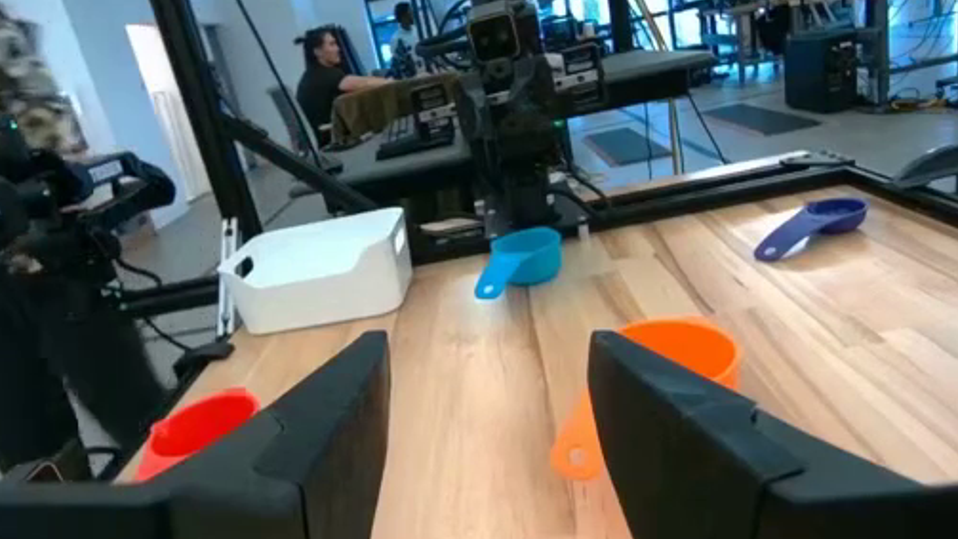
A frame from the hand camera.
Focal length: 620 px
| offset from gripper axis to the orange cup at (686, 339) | right by 15 cm and down by 13 cm |
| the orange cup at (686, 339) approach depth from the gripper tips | 25 cm |
